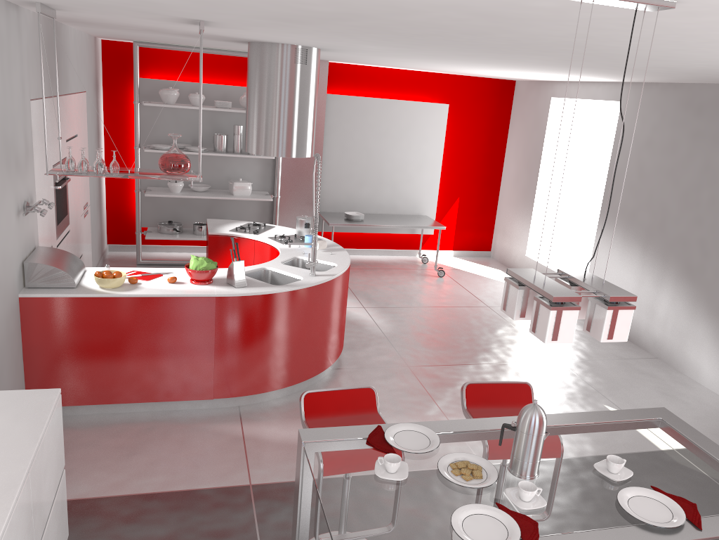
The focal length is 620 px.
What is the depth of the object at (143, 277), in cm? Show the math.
Edge pixels: (128, 280), (165, 273)
Physical size ≈ 26.8 cm
Size in pixels = √((165 − 128)² + (280 − 273)²) = 38 px
Depth = focal length × physical size / size in pixels = 620 × 26.8 / 38 = 437.3 cm
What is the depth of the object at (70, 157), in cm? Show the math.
Edge pixels: (70, 146), (70, 170)
Physical size ≈ 15.7 cm
Size in pixels = 170 − 146 = 24 px
Depth = focal length × physical size / size in pixels = 620 × 15.7 / 24 = 405.6 cm
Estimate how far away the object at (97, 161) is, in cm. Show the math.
Edge pixels: (97, 149), (97, 174)
Physical size ≈ 16.1 cm
Size in pixels = 174 − 149 = 25 px
Depth = focal length × physical size / size in pixels = 620 × 16.1 / 25 = 399.3 cm
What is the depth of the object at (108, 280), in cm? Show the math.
Edge pixels: (94, 278), (125, 279)
Physical size ≈ 20.4 cm
Size in pixels = √((125 − 94)² + (279 − 278)²) = 31 px
Depth = focal length × physical size / size in pixels = 620 × 20.4 / 31 = 408.0 cm
